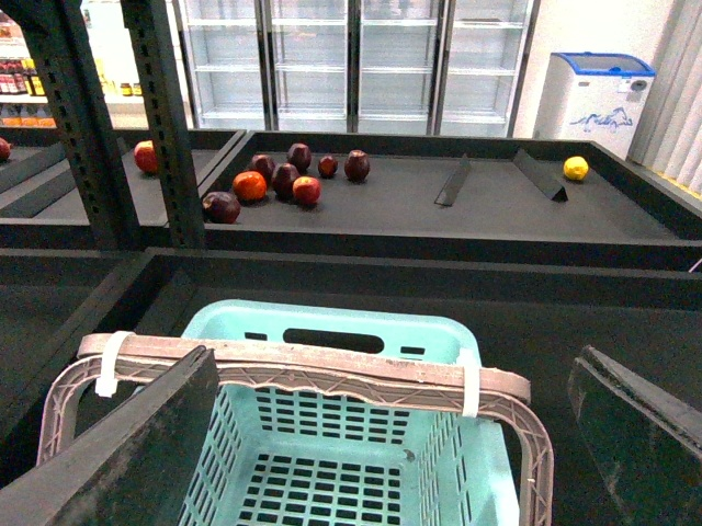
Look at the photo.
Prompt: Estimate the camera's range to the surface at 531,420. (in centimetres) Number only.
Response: 23.2

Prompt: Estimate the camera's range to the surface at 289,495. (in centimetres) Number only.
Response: 49.1

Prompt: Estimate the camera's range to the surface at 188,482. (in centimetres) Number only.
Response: 8.9

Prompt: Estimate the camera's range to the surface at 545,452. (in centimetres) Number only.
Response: 23.0

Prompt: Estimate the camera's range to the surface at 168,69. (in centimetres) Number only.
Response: 67.0

